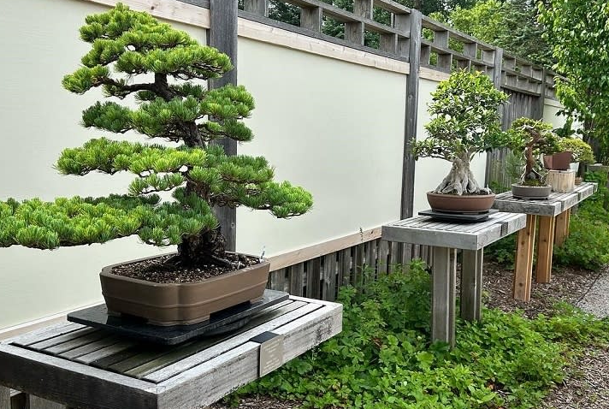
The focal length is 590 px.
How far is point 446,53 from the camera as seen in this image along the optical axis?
5.21m

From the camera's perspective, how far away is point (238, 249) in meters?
3.00

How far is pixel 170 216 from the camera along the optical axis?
56.6 inches

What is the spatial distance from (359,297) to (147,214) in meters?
2.88

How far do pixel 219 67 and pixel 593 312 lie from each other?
12.8 ft

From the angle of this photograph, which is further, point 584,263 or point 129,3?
point 584,263

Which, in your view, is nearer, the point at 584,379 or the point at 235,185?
the point at 235,185

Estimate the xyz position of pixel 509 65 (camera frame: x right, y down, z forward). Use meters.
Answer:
(2.56, -1.74, 7.21)

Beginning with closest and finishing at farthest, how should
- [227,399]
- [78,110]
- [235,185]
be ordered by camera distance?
[235,185], [78,110], [227,399]

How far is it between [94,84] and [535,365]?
268cm

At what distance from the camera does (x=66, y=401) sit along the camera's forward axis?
4.60ft

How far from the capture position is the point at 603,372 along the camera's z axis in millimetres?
3352

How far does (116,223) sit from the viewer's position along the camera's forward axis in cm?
135

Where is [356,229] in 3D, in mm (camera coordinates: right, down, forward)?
(361, 174, 4128)

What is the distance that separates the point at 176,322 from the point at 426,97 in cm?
391

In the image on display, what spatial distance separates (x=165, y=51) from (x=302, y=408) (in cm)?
189

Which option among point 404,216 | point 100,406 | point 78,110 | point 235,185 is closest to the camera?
point 100,406

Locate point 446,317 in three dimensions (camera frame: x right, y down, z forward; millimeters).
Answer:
(817, 647, 3413)

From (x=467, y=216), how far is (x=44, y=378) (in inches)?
106

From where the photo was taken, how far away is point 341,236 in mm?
3935

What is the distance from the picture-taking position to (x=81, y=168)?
1495mm

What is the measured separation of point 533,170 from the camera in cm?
484

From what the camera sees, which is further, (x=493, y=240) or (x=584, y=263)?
(x=584, y=263)
